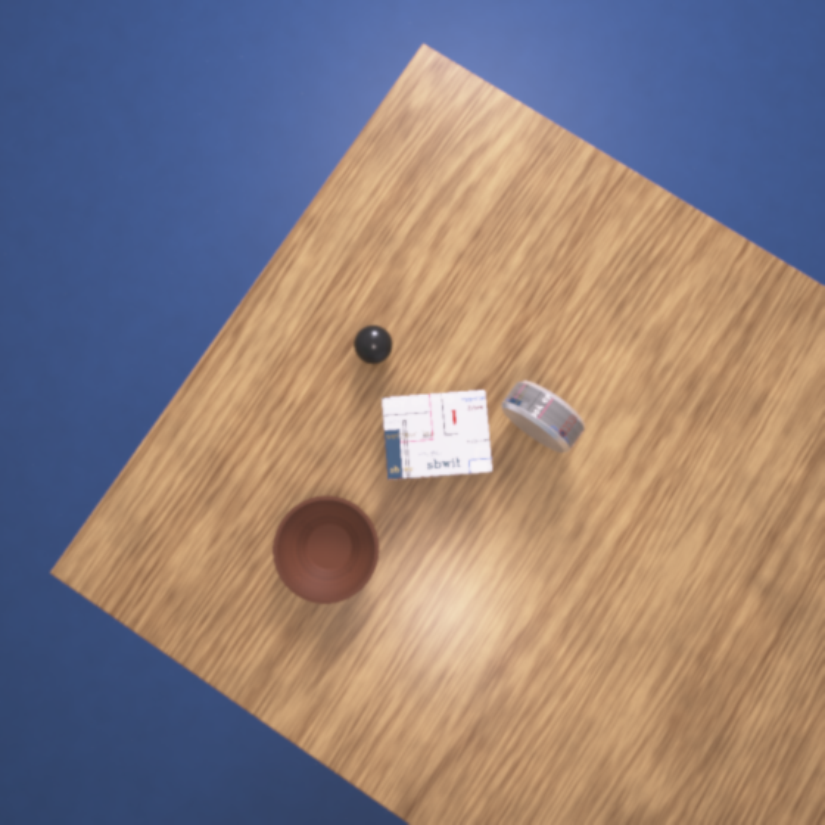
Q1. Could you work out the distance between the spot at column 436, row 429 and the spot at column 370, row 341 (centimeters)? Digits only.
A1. 11.7

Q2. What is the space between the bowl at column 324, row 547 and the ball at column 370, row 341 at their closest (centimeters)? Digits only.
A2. 14.7

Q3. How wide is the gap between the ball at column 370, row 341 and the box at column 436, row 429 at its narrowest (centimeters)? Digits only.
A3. 4.1

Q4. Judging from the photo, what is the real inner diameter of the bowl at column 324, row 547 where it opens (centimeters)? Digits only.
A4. 10.1

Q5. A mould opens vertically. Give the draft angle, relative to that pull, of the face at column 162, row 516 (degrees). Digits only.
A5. 90

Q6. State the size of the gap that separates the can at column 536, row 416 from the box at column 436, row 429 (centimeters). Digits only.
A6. 1.6

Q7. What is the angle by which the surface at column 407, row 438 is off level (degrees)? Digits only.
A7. 0

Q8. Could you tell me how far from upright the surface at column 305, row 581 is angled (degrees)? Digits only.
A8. 44

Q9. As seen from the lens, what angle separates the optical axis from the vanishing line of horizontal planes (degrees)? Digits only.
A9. 83

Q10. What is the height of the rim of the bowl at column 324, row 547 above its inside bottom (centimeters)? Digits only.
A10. 2.8

